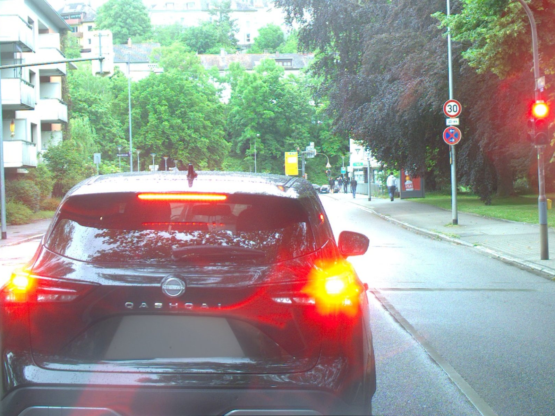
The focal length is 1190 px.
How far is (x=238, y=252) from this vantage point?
513 centimetres

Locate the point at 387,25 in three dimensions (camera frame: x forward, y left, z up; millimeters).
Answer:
(56988, -5266, 8692)

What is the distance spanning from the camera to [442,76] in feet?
146

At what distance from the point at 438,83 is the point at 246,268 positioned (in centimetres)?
4051

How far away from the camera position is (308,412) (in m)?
5.11

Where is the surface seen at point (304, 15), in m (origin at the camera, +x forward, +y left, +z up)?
(64.45, -1.48, 10.37)

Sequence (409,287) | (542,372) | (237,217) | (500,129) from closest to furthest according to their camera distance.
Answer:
(237,217), (542,372), (409,287), (500,129)

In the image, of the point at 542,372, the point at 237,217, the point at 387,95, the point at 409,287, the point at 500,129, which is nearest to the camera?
the point at 237,217

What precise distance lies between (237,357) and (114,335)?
0.54 m

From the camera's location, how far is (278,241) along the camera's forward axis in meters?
5.32

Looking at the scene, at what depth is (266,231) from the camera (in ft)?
17.2

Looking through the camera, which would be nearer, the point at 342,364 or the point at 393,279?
the point at 342,364

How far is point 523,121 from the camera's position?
5199 centimetres

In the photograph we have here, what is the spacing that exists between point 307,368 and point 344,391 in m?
0.20

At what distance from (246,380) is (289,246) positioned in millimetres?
614

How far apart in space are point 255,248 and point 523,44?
28.0 meters

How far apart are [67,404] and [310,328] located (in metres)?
1.09

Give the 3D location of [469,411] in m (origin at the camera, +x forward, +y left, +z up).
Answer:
(8.31, -1.34, -1.42)

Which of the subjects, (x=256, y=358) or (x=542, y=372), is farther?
(x=542, y=372)

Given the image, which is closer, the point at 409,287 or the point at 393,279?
the point at 409,287

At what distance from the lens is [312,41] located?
65.3m

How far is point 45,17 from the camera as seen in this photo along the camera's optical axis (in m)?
64.1

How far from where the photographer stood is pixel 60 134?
222ft
